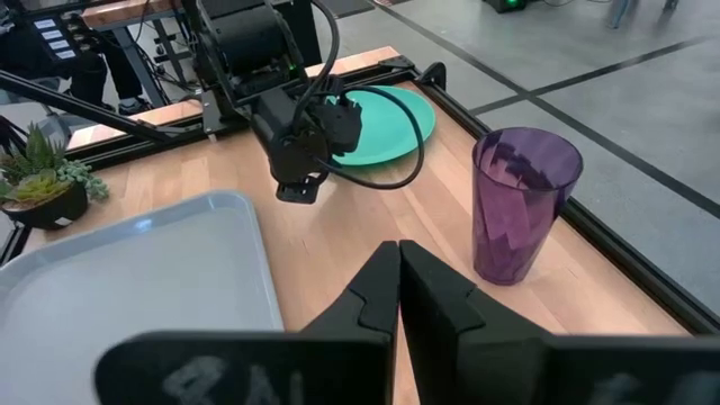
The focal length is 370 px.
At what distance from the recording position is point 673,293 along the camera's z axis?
0.361 meters

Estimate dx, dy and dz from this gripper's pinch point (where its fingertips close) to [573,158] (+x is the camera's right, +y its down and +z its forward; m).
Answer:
(0.179, -0.058, 0.210)

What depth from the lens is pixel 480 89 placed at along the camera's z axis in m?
2.377

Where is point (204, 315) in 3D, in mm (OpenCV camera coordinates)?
(-184, 134, 426)

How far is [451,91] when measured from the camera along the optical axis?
7.883ft

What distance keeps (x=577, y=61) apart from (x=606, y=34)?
550mm

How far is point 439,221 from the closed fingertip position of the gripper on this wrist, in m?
0.394

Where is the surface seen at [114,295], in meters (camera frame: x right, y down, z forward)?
(-0.317, 0.120, 0.463)

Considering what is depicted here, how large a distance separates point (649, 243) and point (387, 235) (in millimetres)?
1438

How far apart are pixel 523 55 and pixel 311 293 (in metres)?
2.838

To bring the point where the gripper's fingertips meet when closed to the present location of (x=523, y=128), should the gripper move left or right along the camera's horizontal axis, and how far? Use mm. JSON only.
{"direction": "right", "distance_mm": 148}

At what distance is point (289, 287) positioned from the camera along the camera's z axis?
0.442 meters

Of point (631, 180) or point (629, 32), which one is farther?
point (629, 32)

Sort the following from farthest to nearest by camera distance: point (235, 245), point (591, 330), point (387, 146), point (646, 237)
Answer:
1. point (646, 237)
2. point (387, 146)
3. point (235, 245)
4. point (591, 330)

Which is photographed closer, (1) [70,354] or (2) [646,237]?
(1) [70,354]

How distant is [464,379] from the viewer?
0.183 feet

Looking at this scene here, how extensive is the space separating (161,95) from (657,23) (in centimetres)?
367.3

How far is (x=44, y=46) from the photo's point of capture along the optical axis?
69.48 inches

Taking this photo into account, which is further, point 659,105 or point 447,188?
point 659,105

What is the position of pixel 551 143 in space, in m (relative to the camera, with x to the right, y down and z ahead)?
(0.181, -0.056, 0.340)

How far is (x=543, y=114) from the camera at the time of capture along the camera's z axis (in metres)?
2.104

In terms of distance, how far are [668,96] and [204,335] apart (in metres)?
2.831

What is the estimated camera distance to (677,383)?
0.034 meters

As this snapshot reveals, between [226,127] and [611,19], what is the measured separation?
138.26 inches

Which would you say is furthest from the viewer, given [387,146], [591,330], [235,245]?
[387,146]

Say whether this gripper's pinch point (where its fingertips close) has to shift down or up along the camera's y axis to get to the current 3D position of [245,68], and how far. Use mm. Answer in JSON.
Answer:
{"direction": "up", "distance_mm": 152}

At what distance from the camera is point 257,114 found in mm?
370
